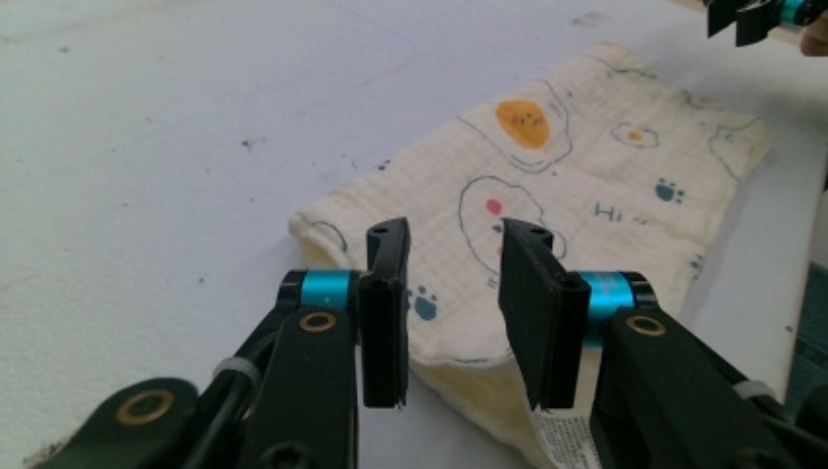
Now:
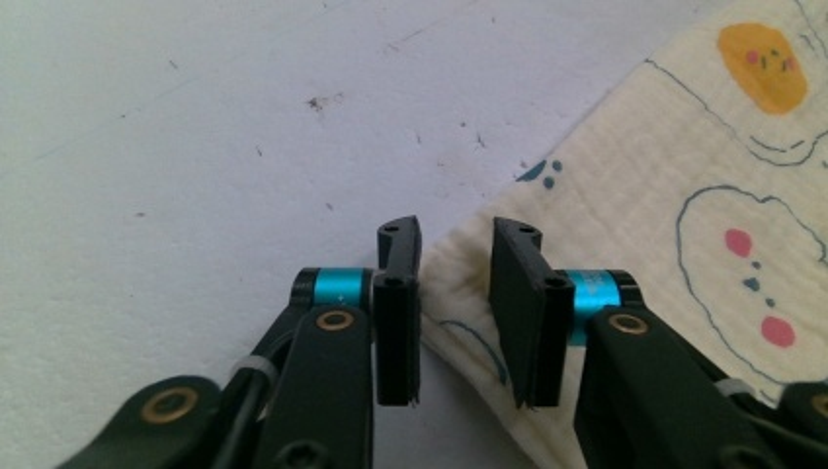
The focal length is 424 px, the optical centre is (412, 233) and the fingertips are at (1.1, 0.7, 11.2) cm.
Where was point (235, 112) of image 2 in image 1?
[192, 148]
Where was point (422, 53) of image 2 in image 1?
[322, 115]
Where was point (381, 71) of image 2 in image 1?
[293, 125]
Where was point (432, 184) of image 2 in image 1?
[319, 187]
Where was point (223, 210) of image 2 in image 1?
[181, 202]
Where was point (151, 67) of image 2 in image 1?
[133, 121]
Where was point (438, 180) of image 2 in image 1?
[323, 185]
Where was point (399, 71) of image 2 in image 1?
[305, 125]
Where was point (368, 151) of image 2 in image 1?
[279, 170]
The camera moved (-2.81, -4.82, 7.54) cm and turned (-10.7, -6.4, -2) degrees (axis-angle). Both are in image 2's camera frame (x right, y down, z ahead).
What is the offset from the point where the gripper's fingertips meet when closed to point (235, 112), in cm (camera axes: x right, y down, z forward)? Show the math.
Match in image 1: (192, 148)
Lens distortion: small
Corrected for the turn = (192, 148) rotated by (10.7, 6.4, 2) degrees = (243, 61)
Shift in y = 61 - 112 = -51 px
Pixels from centre = 61 - 233 = -172 px
Depth = (focal length * move down - pixels from centre * move ahead) / shift = (424 * (-4.82) - (-172) * 7.54) / (-51) = (-2043.68 - (-1296.88)) / (-51) = -746.8 / (-51) = 14.6 cm
Right of the camera = (x - centre x) * depth / focal length = (235 - 412) * 14.6 / 424 = -6.1 cm
Down from the camera = (y - centre y) * depth / focal length = (112 - 233) * 14.6 / 424 = -4.2 cm
From the fingertips = (right, down, depth) - fingertips = (-6.1, -4.2, 14.6) - (1.1, 0.7, 11.2) = (-7.2, -4.9, 3.4) cm
Would the fingertips close on that exact spot? no
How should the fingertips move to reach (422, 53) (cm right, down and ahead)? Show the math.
Match in image 1: (322, 115)
Lens distortion: small
Corrected for the turn = (322, 115) rotated by (10.7, 6.4, 2) degrees = (372, 24)
Shift in x = 372 - 422 = -50 px
Pixels from centre = 372 - 412 = -40 px
Depth = (focal length * move right - pixels from centre * move ahead) / shift = (424 * (-2.81) - (-40) * 7.54) / (-50) = (-1191.44 - (-301.6)) / (-50) = -889.84 / (-50) = 17.8 cm
Right of the camera = (x - centre x) * depth / focal length = (422 - 412) * 17.8 / 424 = 0.4 cm
Down from the camera = (y - centre y) * depth / focal length = (53 - 233) * 17.8 / 424 = -7.6 cm
From the fingertips = (right, down, depth) - fingertips = (0.4, -7.6, 17.8) - (1.1, 0.7, 11.2) = (-0.7, -8.3, 6.6) cm
Would the fingertips close on that exact spot? no
